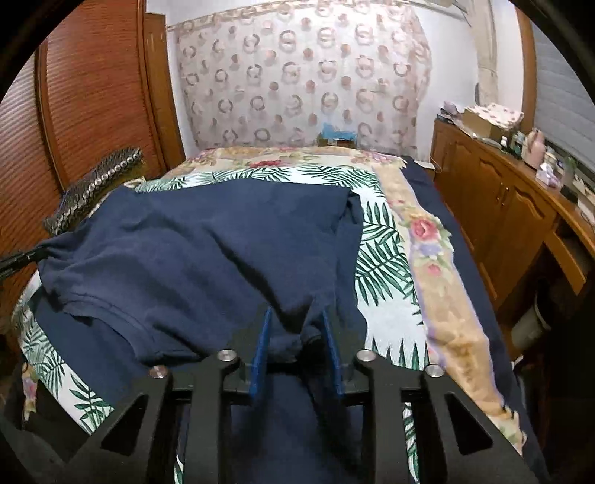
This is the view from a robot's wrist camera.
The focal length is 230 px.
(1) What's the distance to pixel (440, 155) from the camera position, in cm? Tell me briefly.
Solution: Pixel (440, 155) sits 153.0 centimeters from the camera.
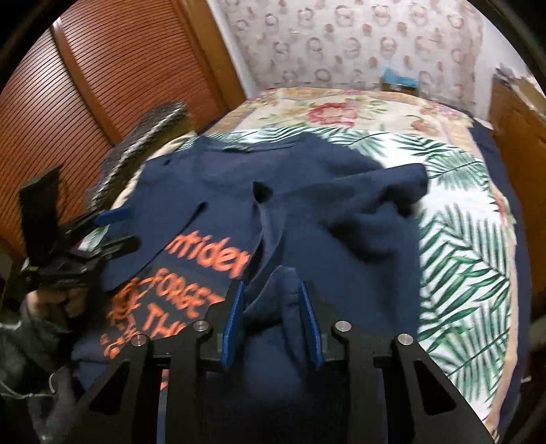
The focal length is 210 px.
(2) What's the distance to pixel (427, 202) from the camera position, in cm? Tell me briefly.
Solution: Pixel (427, 202) sits 15.6 centimeters from the camera.
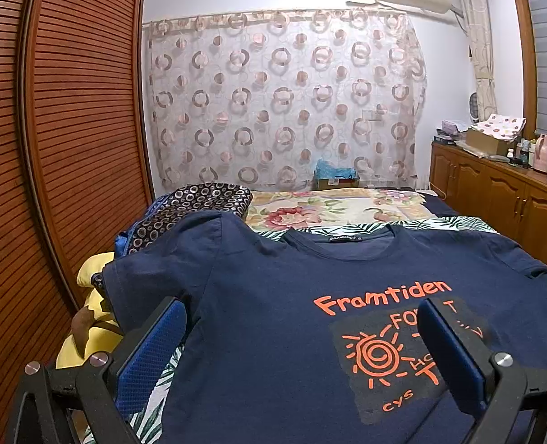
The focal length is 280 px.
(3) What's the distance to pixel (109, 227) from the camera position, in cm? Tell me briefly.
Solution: Pixel (109, 227) sits 95.4 centimeters from the camera.
